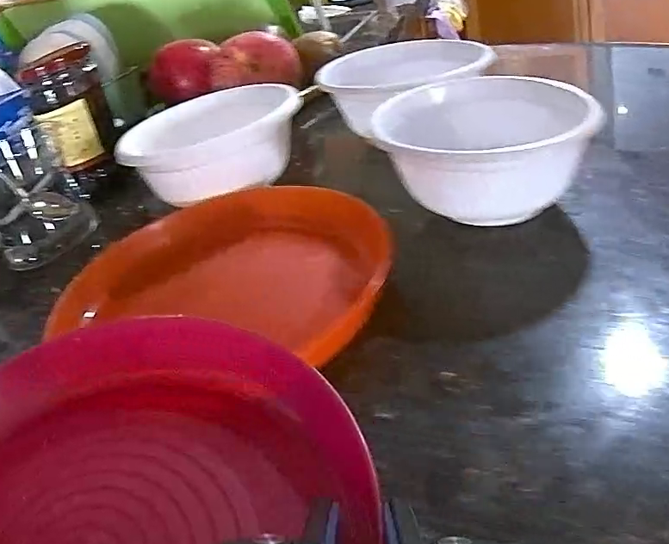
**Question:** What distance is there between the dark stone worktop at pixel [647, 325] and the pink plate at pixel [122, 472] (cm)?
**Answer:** 22.1cm.

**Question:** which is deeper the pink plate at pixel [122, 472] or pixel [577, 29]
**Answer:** Pixel [577, 29].

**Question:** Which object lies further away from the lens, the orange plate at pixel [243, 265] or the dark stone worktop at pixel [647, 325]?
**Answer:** The orange plate.

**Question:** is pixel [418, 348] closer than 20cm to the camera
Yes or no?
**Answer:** No.

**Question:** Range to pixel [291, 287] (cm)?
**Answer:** 33.8cm.

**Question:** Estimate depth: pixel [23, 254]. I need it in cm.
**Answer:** 44.8cm.

